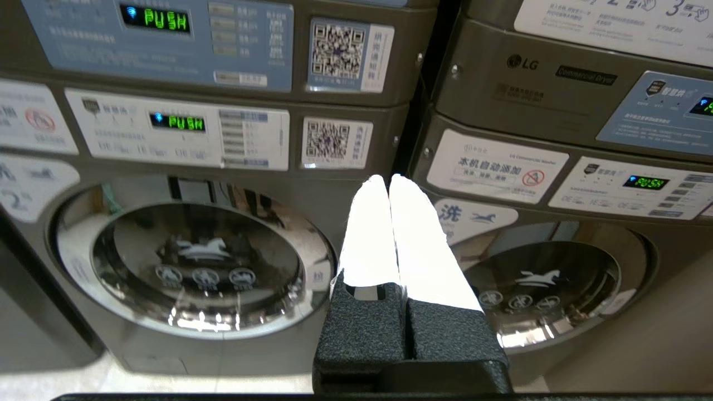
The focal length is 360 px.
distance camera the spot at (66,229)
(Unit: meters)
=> Depth: 0.65 meters.
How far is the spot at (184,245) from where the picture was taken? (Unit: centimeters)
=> Approximately 72 centimeters.
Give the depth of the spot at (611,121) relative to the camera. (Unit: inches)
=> 20 inches.
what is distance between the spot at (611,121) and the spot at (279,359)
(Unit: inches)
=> I'd say 40 inches.
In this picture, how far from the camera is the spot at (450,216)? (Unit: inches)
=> Somewhere near 25 inches.
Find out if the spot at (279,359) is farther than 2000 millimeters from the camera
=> no
